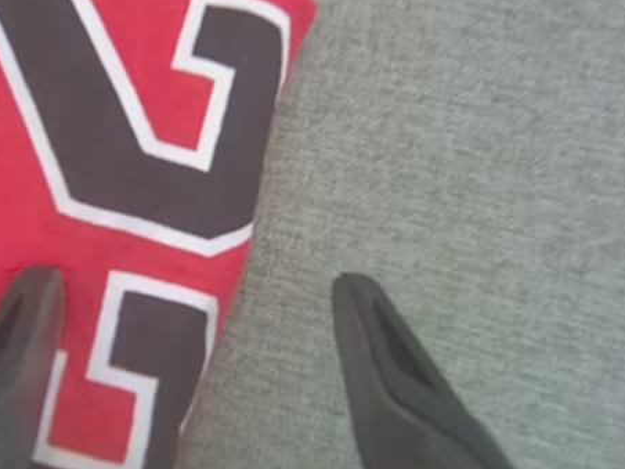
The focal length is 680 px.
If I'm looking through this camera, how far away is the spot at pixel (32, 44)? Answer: Close to 103 mm.
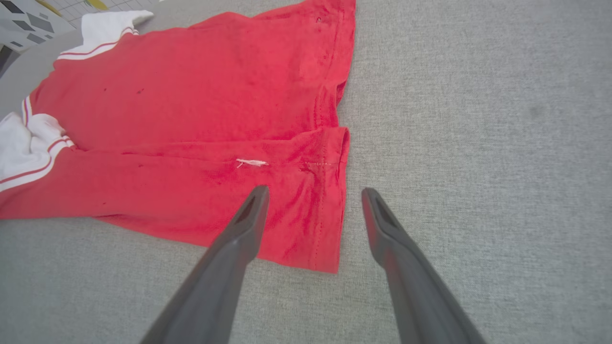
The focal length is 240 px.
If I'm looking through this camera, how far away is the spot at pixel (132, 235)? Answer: Close to 204 mm.
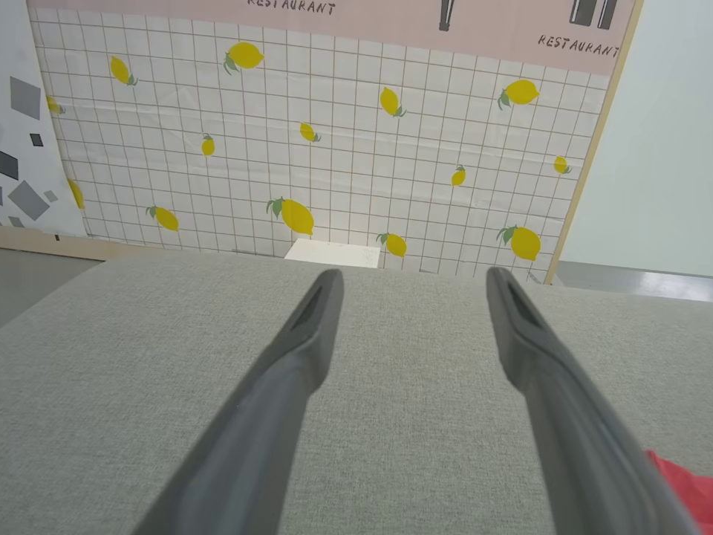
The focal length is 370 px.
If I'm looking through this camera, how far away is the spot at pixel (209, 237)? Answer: Close to 1018 mm.
